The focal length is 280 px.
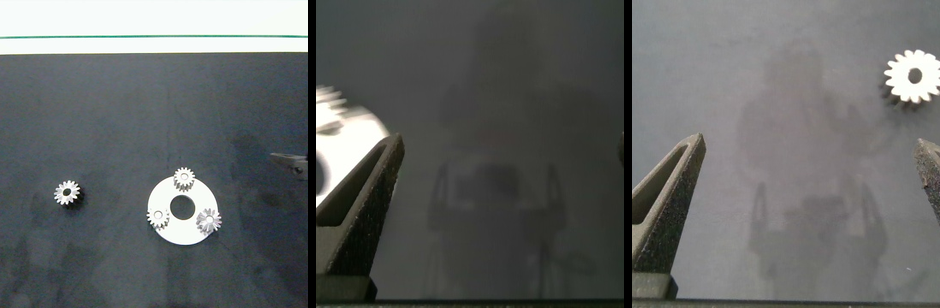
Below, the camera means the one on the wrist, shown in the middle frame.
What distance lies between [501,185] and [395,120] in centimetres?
12.3

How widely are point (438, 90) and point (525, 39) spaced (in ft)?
0.332

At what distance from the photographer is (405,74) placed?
0.281 m

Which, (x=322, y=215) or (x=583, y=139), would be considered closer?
(x=322, y=215)

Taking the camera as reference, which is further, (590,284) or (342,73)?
(342,73)

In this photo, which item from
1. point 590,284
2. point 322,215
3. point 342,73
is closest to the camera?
point 322,215

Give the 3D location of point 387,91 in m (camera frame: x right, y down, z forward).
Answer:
(-0.082, -0.062, 0.281)

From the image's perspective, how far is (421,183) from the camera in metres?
0.275

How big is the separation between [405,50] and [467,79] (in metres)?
0.068

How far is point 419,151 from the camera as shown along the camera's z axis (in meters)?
0.276

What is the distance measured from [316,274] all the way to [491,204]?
0.214m

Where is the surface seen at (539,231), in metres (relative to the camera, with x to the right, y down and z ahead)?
(0.067, 0.075, 0.266)

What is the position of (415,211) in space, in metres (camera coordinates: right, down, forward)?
(-0.053, 0.055, 0.274)

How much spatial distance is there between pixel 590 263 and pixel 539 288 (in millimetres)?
55

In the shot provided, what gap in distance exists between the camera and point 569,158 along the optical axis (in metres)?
0.267

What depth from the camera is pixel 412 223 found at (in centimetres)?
27.4

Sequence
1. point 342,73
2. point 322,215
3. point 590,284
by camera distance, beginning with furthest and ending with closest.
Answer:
point 342,73
point 590,284
point 322,215

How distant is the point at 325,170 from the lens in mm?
273

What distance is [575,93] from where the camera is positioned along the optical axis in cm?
27.0

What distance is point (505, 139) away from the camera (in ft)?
0.893

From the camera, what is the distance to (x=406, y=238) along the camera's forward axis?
0.273 metres

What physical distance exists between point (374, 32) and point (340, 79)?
0.059m
